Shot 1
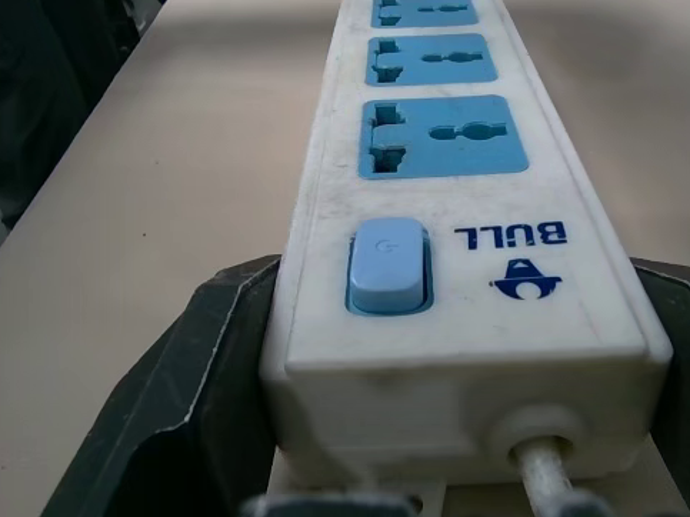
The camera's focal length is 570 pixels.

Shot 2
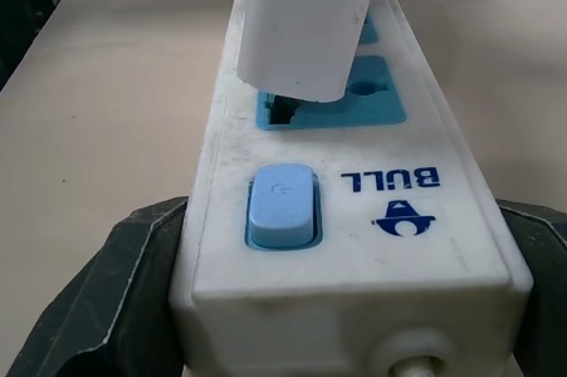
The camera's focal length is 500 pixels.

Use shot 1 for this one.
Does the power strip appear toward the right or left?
right
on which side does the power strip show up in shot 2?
right
